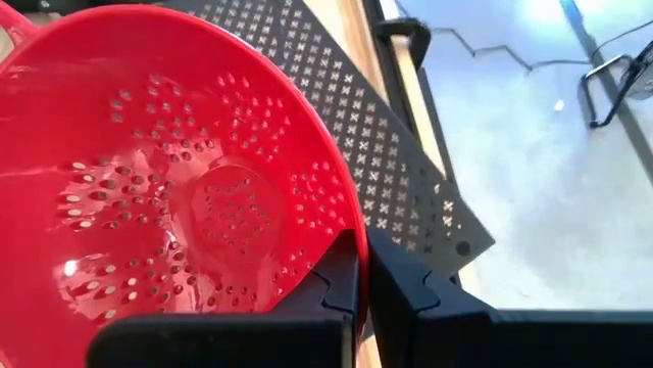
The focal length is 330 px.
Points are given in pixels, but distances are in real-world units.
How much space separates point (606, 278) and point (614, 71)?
37.29 inches

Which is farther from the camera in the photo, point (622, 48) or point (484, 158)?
point (622, 48)

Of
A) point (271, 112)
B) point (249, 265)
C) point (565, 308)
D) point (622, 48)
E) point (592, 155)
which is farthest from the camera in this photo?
point (622, 48)

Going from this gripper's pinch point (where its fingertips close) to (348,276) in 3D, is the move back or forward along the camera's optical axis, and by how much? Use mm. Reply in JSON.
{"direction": "back", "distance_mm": 38}

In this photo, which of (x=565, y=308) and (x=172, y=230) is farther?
(x=565, y=308)

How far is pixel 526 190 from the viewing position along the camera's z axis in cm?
130.5

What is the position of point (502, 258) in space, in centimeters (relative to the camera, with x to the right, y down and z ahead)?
(62.1, 26.9, 121.5)

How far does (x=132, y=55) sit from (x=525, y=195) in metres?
1.446

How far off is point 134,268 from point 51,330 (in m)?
0.035

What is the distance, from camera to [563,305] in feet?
3.828

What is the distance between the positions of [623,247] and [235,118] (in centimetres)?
161.2

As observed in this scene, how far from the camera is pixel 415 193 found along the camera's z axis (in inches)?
9.43

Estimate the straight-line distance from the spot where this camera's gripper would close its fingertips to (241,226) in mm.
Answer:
62

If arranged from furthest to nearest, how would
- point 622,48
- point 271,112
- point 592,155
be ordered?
1. point 622,48
2. point 592,155
3. point 271,112

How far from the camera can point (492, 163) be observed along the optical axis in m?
1.340

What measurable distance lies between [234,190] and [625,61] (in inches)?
80.09

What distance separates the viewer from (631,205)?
51.14 inches

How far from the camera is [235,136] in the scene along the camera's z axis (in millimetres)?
135

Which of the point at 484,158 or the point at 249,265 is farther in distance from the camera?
the point at 484,158

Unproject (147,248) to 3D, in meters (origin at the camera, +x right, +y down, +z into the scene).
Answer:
(-0.084, 0.029, 0.148)

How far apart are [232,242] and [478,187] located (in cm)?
131.0

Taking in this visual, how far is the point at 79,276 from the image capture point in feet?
0.457

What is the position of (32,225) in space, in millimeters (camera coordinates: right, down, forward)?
(-118, 16, 129)

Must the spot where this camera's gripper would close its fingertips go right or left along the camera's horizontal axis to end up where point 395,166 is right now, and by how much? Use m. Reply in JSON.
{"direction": "right", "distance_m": 0.035}

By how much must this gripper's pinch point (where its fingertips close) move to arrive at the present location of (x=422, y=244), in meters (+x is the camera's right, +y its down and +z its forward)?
(0.051, 0.022, 0.118)

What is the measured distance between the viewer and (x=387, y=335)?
75 mm

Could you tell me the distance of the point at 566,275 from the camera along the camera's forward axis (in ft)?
3.938
